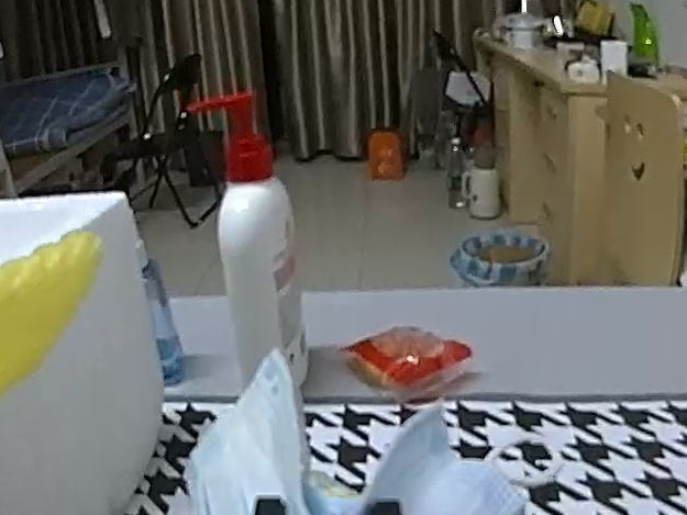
Prompt: Drawing a vertical line through the red packet at (410, 358), how many of the white pump bottle at (257, 257) and the red packet at (410, 358) lie strictly to its left in the picture: none or one?
Response: one

Prompt: Which way, right or left in the camera's view, would the white pump bottle at (257, 257) move if kicked on the side turned away from the red packet at (410, 358)?
Response: right

